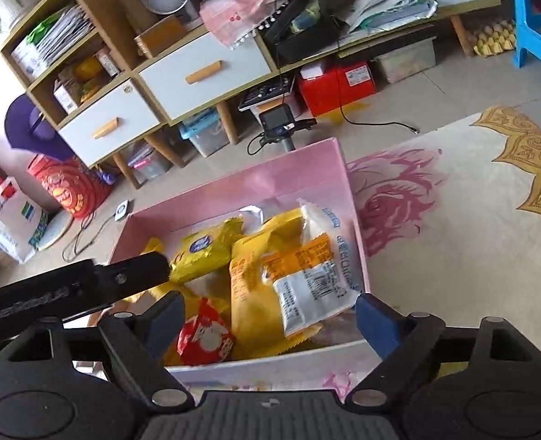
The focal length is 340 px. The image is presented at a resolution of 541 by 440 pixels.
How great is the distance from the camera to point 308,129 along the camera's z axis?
1021 mm

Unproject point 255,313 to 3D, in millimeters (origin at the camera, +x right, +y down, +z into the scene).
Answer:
(-10, 62, 222)

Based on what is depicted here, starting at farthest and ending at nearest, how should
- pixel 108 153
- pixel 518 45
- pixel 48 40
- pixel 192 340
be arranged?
pixel 108 153
pixel 48 40
pixel 518 45
pixel 192 340

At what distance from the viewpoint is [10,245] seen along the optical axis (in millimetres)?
1372

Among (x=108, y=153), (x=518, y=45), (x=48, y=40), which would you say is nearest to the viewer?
(x=518, y=45)

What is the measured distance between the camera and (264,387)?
21.8cm

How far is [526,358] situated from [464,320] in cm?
14.0

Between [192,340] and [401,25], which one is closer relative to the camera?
[192,340]

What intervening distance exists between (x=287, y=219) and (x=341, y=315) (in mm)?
99

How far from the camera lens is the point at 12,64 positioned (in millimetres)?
845

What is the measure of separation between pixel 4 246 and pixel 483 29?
7.685 ft

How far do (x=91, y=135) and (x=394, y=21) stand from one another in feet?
3.438

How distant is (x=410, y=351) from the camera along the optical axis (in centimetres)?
7.4

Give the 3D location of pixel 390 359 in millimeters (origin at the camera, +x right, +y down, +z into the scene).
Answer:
(28, 32, 71)

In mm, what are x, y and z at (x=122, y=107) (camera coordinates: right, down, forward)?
(-485, -366, 998)

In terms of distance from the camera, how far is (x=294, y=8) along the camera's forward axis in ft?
2.642

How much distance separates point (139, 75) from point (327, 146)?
857 millimetres

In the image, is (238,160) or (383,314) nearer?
(383,314)

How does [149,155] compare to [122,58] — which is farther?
[149,155]

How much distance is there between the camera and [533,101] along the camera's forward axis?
0.683m

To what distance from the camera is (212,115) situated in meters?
1.108

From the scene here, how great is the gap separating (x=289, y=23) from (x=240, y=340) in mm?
878

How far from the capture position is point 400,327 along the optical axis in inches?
3.86
